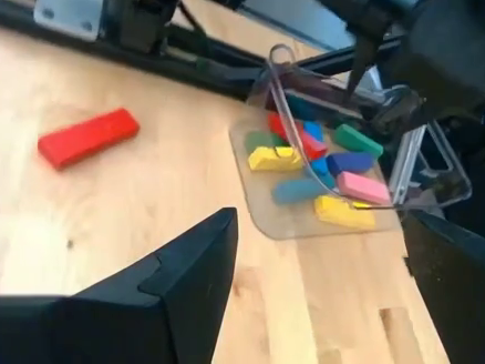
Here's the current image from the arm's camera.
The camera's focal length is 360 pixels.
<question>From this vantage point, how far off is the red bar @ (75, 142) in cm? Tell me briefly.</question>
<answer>About 28 cm from the camera.</answer>
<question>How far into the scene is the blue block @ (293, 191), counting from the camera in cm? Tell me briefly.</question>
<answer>I'd say 40 cm.</answer>
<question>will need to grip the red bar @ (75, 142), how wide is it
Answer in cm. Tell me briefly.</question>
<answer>About 3 cm, judging by the image.</answer>
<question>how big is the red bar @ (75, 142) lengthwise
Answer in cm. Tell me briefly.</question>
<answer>About 8 cm.</answer>
